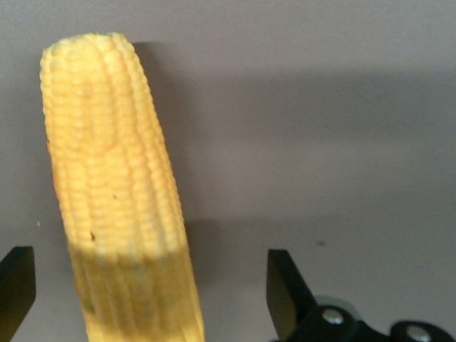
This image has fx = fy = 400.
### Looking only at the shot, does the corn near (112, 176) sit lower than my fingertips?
no

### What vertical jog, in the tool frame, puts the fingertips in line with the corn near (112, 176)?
4.0 centimetres up

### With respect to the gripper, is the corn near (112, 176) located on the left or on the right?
left

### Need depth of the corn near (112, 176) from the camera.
13.9 centimetres

